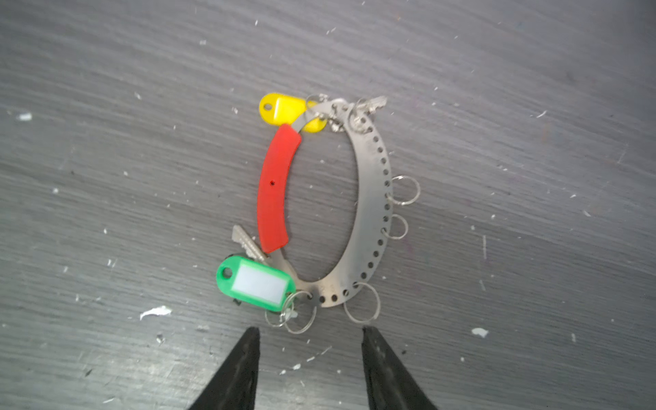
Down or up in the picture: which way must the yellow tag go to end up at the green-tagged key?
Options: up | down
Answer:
down
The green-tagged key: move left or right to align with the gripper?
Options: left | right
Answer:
right
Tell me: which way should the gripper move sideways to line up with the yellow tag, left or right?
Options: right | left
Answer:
left
